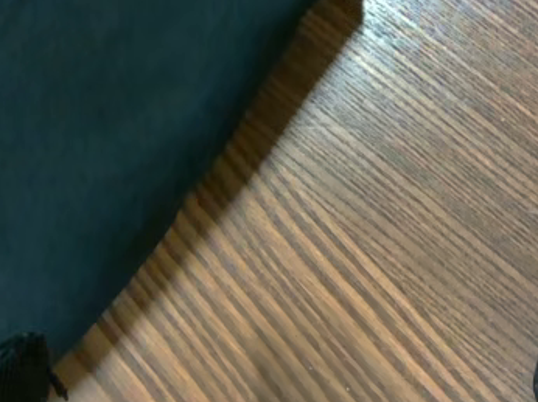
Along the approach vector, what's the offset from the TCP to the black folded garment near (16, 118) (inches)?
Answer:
4.1 inches
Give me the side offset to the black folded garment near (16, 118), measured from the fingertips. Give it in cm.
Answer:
left 10.3 centimetres
